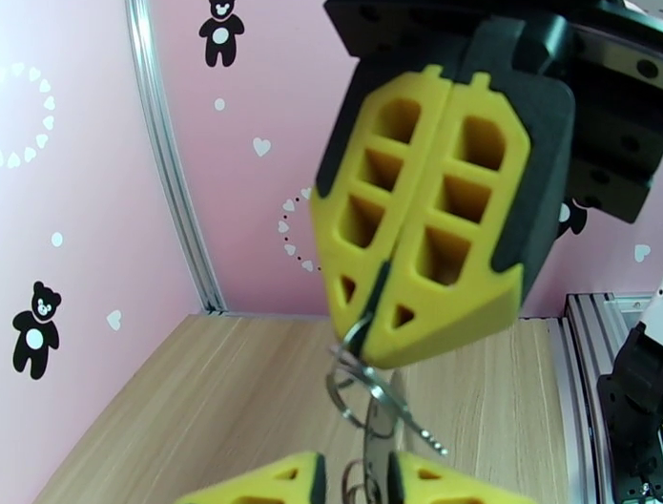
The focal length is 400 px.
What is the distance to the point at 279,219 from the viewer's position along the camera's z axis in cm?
74.9

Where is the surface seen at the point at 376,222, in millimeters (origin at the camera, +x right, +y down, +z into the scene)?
(11, -7, 94)

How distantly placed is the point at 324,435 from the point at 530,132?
46.7 cm

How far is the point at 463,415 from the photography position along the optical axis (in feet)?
1.45

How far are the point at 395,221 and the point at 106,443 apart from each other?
0.62m

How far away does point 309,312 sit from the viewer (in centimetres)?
82.2

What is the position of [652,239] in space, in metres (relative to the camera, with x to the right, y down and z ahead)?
(0.548, -0.030, 0.515)

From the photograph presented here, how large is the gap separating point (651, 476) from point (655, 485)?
0.01 meters

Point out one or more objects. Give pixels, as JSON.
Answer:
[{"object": "flat metal key", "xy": [379, 429]}, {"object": "keyring", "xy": [347, 390]}, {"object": "short beaded chain", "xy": [425, 435]}]

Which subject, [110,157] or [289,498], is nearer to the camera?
[289,498]

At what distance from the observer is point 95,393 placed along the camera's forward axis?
56.6 cm

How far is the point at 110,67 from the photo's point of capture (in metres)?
0.61

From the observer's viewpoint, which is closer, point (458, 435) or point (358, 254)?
point (358, 254)

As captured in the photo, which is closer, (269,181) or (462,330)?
(462,330)

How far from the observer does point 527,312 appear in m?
0.66

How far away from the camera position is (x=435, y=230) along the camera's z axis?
80 mm

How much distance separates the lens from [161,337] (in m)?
0.74

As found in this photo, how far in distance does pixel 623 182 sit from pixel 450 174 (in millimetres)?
64
